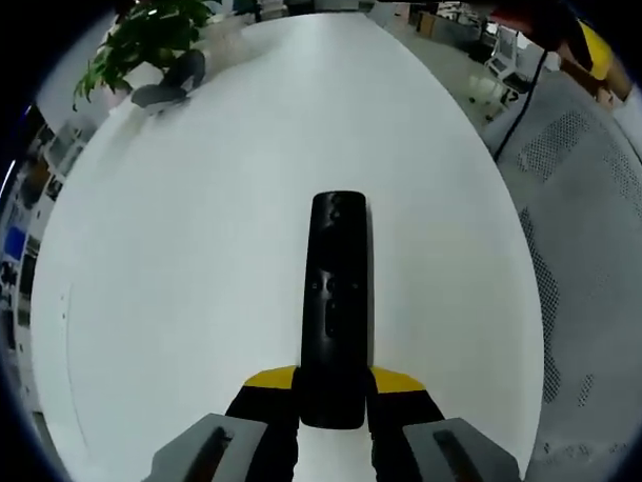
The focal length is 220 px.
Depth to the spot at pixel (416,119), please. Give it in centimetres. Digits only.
21.5
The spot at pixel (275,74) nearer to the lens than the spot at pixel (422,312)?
nope
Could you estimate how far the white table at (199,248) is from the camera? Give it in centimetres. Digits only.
16.7
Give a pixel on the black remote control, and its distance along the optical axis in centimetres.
(334,303), 11.8 cm
